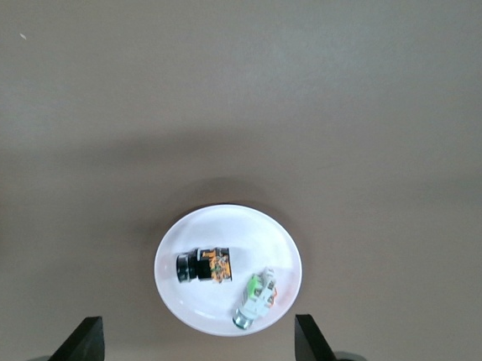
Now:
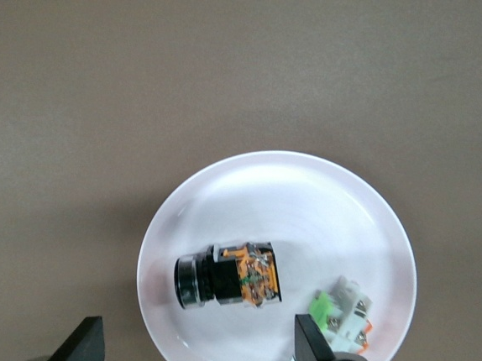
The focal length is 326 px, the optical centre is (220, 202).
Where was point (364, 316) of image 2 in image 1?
[272, 289]
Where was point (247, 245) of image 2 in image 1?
[215, 249]
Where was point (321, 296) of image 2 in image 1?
[254, 277]
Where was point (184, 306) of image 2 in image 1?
[181, 282]
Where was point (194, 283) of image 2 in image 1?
[186, 270]
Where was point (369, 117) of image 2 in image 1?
[285, 185]
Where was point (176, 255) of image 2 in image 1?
[177, 252]
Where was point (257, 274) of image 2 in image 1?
[219, 267]
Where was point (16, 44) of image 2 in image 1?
[84, 129]
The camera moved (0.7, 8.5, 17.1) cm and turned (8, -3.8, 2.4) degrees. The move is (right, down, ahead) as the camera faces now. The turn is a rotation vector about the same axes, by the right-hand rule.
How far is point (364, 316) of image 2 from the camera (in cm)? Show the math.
Match in image 1: (272, 289)
Lens distortion: small
With the camera's turn undone = (272, 289) rotated by (-8, 3.8, -2.4) degrees = (302, 339)
Disparity in x = 302 - 364 = -62 px
Pixels from centre = 302 - 220 = 82 px
Depth = (focal length * move right - pixels from centre * move ahead) / disparity = (326 * 0.7 - 82 * 17.1) / (-62) = (228.2 - 1402.2) / (-62) = -1174 / (-62) = 18.9 cm
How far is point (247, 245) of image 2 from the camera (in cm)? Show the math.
Match in image 1: (215, 249)
Lens distortion: small
With the camera's turn undone = (215, 249) rotated by (-8, 3.8, -2.4) degrees = (240, 297)
Disparity in y = 297 - 245 = 52 px
Pixels from centre = 297 - 202 = 95 px
Depth = (focal length * move down - pixels from centre * move ahead) / disparity = (326 * 8.5 - 95 * 17.1) / 52 = (2771 - 1624.5) / 52 = 1146.5 / 52 = 22.0 cm
